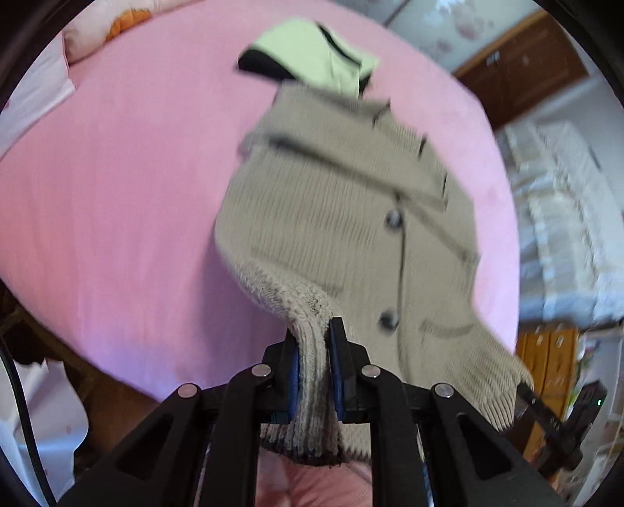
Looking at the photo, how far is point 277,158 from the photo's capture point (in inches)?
12.55

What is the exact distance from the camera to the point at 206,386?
0.745 ft

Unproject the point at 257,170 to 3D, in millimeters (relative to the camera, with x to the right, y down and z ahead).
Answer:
(-72, -128, 304)

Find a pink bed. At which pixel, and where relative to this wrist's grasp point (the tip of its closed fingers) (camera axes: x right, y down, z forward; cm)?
(116, 175), offset (-25.8, -15.3, 9.6)

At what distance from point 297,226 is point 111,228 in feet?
0.797

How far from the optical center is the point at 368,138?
40.6 centimetres

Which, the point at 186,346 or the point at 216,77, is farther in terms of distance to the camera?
the point at 216,77

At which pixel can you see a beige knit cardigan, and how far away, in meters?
(343, 218), 0.338 meters

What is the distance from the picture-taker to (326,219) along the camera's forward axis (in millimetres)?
326

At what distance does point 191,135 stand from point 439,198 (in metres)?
0.485

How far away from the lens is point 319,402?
3.39 inches

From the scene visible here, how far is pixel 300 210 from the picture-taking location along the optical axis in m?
0.314

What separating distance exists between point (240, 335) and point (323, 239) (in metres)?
0.161

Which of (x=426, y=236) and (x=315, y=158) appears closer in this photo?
(x=315, y=158)

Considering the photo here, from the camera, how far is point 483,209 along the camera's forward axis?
0.554 m

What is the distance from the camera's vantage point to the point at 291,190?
0.315 meters

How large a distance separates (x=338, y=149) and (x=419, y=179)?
191mm

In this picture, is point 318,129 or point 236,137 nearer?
point 236,137

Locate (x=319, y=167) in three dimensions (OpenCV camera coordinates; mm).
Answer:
(14, -147, 342)
